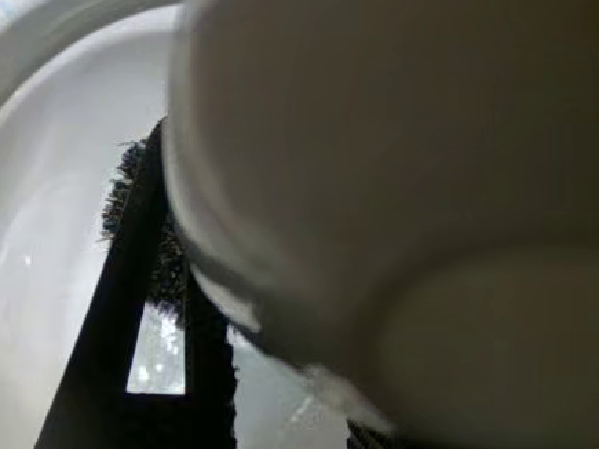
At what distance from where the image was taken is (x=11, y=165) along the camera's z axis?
45.2 centimetres

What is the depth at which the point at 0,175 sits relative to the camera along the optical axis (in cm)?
45.0

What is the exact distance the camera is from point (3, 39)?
381mm

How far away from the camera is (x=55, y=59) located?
1.408 feet

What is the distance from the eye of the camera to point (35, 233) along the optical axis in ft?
1.586
